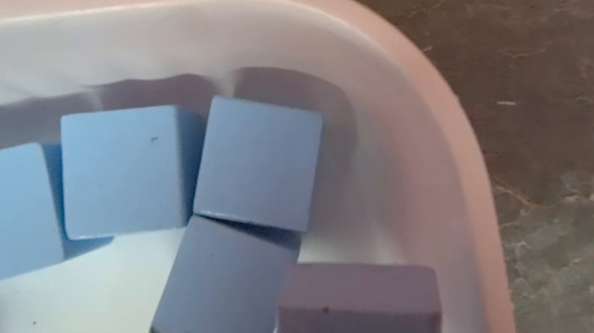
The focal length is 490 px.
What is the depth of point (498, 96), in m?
0.166
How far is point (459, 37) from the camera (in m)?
0.167
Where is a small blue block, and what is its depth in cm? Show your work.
Location: (260, 158)
Opposite edges: (202, 155), (315, 173)
Size in the image = √((315 - 202)² + (173 - 155)²) = 114 px
Physical size ≈ 2.9 cm
Depth = focal length · physical size / size in the image = 490 · 2.9 / 114 = 12.5 cm
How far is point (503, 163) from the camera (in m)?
0.164
